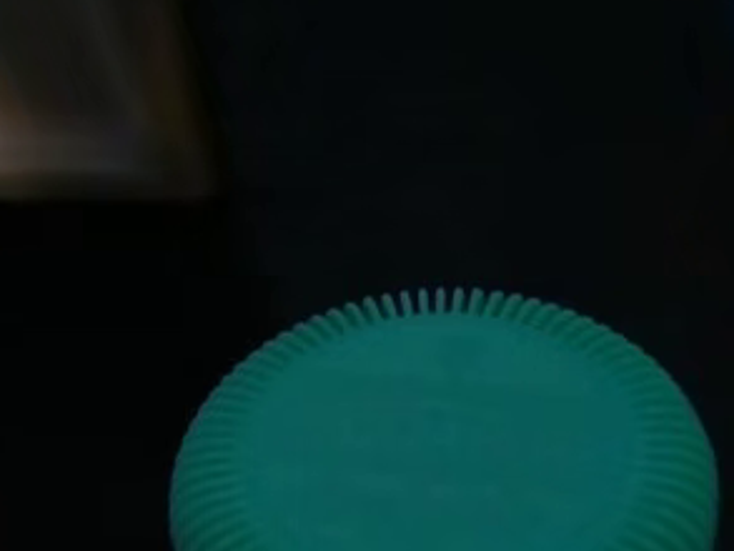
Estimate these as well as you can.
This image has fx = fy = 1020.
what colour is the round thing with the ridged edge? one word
Teal
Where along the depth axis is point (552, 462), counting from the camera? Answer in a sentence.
The estimated depth of point (552, 462) from the camera is 65 millimetres.
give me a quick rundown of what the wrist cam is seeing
A round, green-blue object with a ridged rim fills much of the lower part of the view. Something blurry and brownish-grey sits in the top left corner. The rest is very dark, with little detail visible.
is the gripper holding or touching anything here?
Can't tell, no fingers visible
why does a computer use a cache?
It keeps frequently used data somewhere fast so it can be fetched more quickly.
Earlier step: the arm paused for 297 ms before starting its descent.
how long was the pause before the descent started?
297 ms
